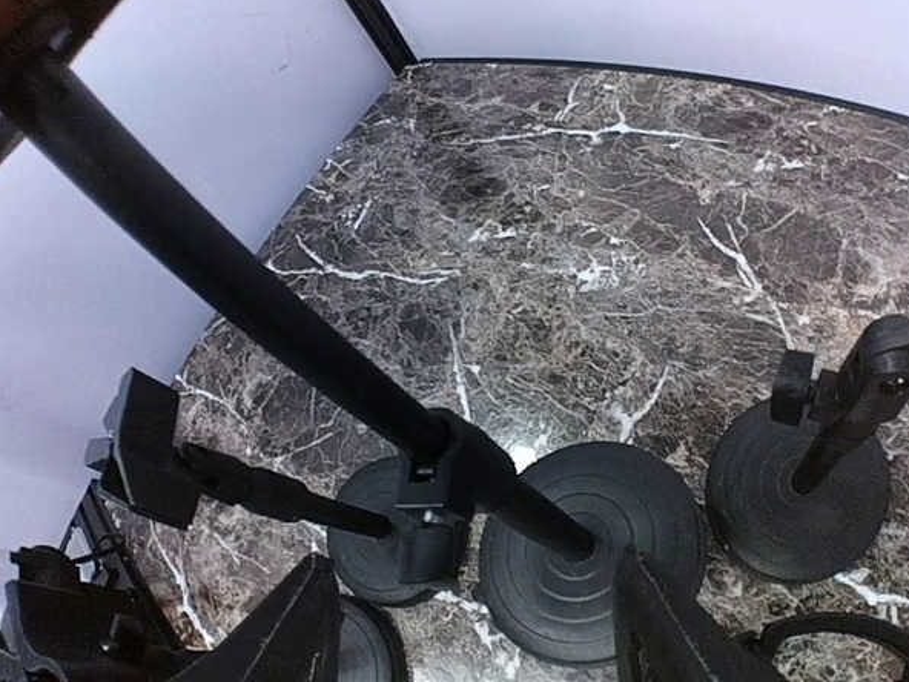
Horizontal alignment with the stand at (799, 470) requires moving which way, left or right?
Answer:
Going by the photo, right.
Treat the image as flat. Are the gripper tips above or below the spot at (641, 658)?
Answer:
In the image, the gripper tips are above the spot at (641, 658).
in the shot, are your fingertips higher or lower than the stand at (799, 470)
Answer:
In the shot, the fingertips appear lower than the stand at (799, 470).
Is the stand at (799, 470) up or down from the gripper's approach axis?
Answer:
Move the gripper down.
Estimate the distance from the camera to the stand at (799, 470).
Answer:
Depth: 0.230 m.
